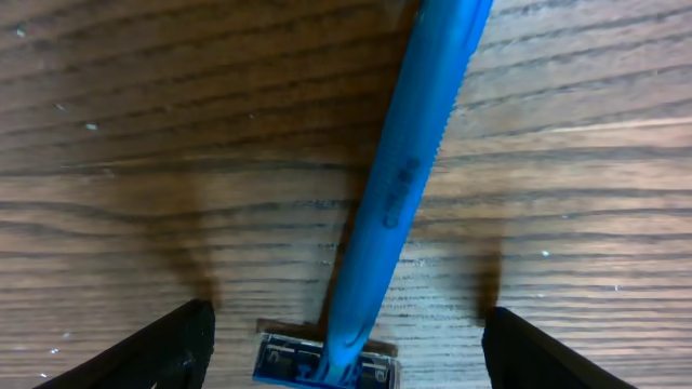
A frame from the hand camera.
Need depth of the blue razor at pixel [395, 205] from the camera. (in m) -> Close to 0.073 meters.
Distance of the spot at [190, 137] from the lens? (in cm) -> It's about 7.7 centimeters away.
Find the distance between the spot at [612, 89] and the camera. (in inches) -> I'd estimate 2.7 inches.
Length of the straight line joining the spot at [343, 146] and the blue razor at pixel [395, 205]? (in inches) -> I'd say 0.7 inches.
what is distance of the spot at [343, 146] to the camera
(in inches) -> 3.0 inches, roughly.
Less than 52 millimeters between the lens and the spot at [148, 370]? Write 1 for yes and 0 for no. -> 0
